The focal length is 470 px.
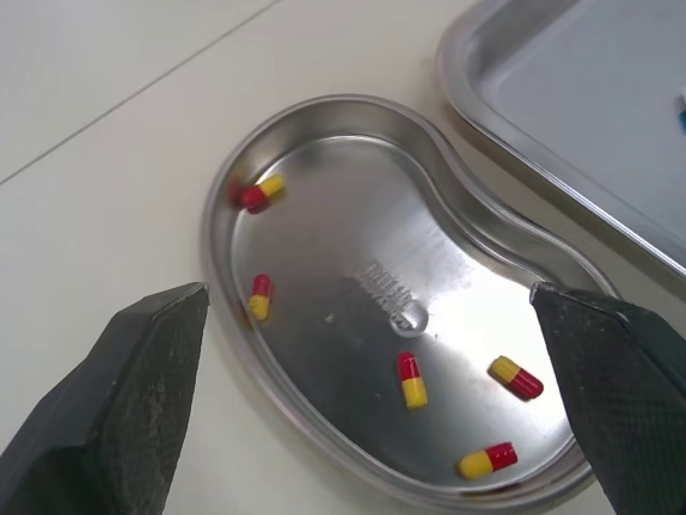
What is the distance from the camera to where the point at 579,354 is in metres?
0.086

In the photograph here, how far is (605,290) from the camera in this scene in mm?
167

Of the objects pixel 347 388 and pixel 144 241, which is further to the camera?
pixel 144 241

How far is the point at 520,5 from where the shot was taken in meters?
0.226

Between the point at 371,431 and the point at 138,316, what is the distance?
0.121 meters

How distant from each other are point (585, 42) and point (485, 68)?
6.0 cm

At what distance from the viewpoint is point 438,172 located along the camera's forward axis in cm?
20.4

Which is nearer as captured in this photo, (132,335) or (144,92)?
(132,335)

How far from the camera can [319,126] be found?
0.218 m

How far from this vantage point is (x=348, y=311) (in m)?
0.197

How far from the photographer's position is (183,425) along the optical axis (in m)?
0.085

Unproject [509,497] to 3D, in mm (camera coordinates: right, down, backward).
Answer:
(54, 77, -152)

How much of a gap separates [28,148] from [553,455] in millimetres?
296

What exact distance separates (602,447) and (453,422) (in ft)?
0.333

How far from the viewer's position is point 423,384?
0.180 meters

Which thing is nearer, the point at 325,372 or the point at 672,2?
the point at 325,372

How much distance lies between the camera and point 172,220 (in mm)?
227

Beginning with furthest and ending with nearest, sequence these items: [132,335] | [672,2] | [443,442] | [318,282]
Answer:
[672,2] → [318,282] → [443,442] → [132,335]

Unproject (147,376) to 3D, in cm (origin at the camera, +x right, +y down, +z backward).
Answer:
(-2.9, 1.8, -6.9)

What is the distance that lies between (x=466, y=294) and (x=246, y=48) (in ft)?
0.620

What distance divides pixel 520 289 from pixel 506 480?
72 millimetres

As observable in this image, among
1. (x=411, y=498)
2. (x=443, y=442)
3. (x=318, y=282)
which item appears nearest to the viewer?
(x=411, y=498)

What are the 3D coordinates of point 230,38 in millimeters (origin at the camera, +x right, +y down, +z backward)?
(-67, -130, -275)
